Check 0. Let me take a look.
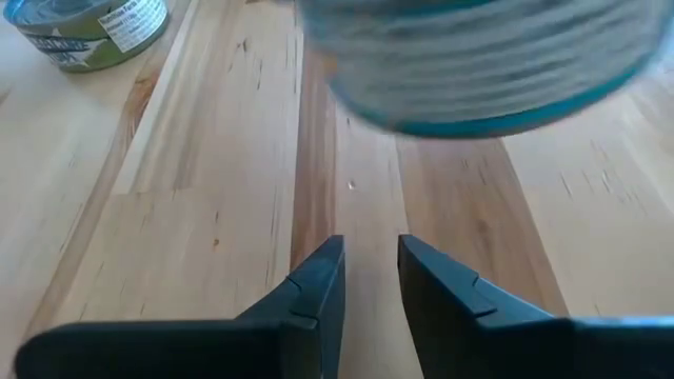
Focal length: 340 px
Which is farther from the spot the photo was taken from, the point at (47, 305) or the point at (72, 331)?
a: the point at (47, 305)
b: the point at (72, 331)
a
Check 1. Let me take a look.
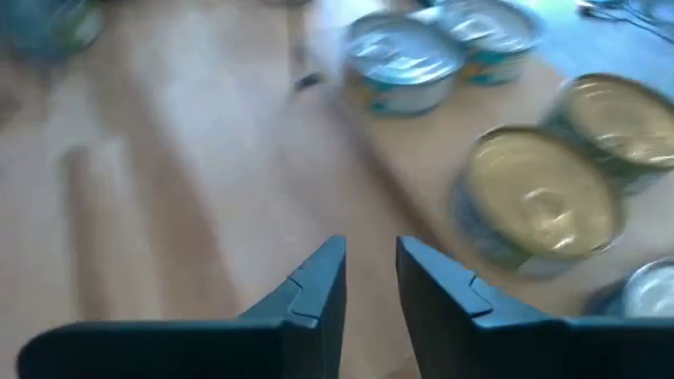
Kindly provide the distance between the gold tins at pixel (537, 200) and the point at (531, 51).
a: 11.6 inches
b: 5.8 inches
b
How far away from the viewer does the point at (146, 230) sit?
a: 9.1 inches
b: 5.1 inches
a
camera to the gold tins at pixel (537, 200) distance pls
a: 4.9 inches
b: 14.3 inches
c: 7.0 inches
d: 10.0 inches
c
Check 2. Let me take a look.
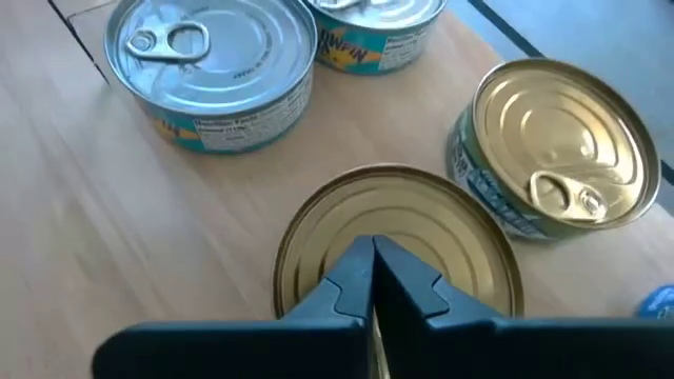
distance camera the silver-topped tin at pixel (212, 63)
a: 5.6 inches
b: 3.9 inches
a
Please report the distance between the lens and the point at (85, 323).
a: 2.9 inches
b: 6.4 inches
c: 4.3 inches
b
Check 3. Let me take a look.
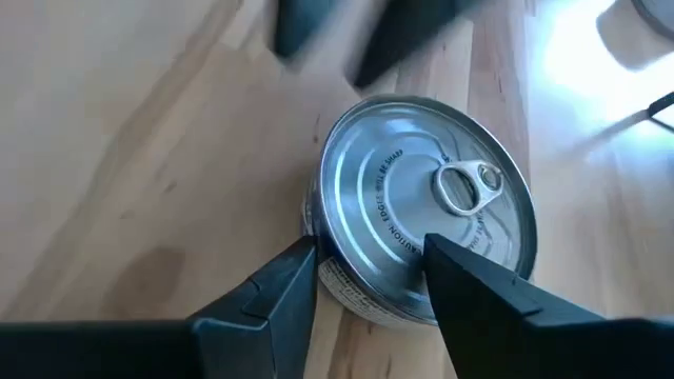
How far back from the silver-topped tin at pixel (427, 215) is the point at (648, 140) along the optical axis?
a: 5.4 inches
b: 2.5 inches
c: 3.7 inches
a
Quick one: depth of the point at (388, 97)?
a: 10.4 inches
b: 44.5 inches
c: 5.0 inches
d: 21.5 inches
c
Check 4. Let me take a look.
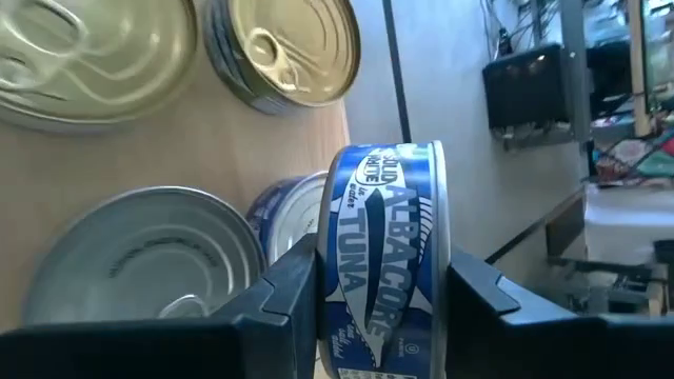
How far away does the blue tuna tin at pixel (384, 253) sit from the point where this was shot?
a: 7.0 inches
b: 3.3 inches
b
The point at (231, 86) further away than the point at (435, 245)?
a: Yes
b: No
a
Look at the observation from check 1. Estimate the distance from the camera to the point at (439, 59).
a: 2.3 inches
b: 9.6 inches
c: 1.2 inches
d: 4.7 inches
b
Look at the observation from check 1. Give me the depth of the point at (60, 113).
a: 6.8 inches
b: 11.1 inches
b
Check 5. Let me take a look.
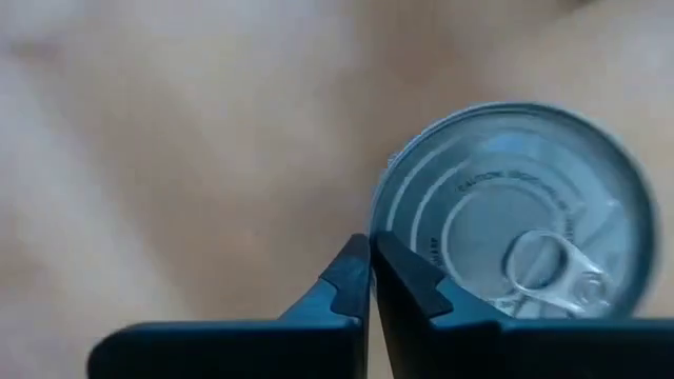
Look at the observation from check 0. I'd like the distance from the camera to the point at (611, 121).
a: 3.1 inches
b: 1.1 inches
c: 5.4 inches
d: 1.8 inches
c
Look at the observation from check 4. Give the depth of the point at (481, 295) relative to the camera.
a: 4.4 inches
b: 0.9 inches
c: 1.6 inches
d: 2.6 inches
d
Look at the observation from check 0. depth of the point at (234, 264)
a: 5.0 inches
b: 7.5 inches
a
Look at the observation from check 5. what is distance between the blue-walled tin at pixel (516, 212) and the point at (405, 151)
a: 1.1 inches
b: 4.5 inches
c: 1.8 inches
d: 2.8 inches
c
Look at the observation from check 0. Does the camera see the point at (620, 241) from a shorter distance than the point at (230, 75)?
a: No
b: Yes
b
